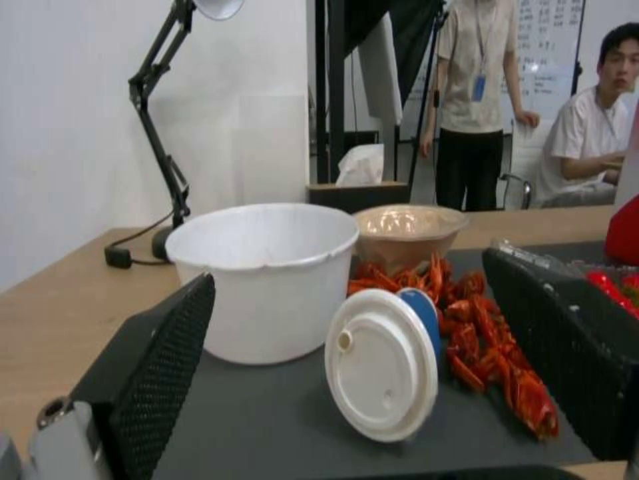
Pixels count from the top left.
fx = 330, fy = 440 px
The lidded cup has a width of 0.085m.
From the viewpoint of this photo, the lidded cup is 0.227m away.
